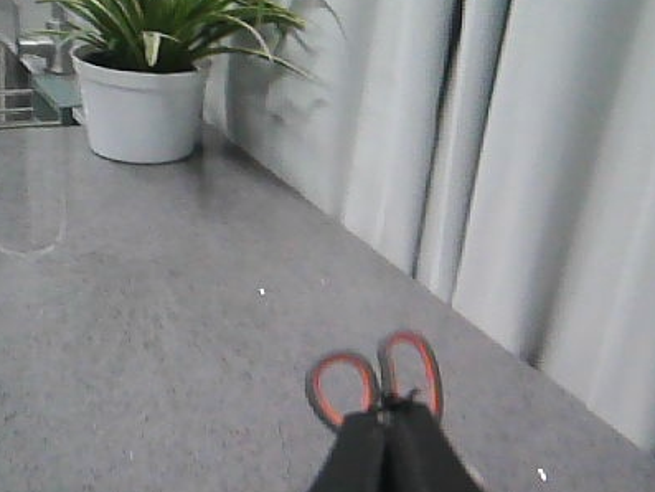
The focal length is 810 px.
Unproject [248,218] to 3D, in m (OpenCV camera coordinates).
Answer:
(-0.096, -0.033, 0.993)

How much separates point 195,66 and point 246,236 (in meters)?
0.297

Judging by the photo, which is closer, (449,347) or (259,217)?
(449,347)

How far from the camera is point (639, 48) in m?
0.628

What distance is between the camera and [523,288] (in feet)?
2.441

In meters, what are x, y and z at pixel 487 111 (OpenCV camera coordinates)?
(0.152, -0.128, 0.760)

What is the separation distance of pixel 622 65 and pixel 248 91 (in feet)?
2.091

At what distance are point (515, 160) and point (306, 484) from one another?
13.21 inches

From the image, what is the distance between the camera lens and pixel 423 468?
92mm

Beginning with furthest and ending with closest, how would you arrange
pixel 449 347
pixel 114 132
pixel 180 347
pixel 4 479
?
1. pixel 114 132
2. pixel 449 347
3. pixel 180 347
4. pixel 4 479

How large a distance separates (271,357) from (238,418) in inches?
3.61

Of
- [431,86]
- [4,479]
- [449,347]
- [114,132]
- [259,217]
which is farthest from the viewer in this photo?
[114,132]

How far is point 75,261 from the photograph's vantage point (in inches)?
33.49

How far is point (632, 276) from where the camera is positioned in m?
0.626

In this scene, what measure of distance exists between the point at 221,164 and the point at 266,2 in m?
0.244

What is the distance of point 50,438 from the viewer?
23.71 inches

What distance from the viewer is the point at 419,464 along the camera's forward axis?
92mm

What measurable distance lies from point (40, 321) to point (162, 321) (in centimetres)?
10.3

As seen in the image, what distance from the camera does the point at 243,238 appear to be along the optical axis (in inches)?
37.09

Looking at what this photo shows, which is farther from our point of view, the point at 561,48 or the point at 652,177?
the point at 561,48

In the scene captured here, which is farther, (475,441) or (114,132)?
(114,132)

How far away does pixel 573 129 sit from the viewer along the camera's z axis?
0.673 m

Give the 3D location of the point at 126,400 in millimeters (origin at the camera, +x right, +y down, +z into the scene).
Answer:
(-157, 121, 652)
